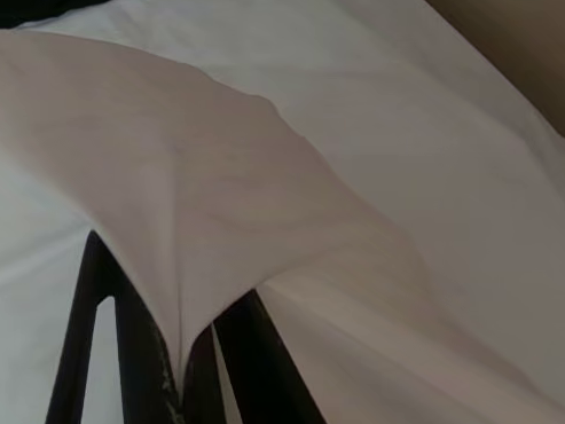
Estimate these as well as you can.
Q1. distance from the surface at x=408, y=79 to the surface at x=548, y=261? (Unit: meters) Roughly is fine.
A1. 0.22

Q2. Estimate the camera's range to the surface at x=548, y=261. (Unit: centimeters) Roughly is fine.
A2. 68

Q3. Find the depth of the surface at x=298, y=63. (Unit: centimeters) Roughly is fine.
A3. 81

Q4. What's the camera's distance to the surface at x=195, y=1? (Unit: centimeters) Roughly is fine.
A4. 87

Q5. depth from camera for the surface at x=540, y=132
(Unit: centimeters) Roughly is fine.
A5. 76

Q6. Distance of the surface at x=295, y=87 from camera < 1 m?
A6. Yes

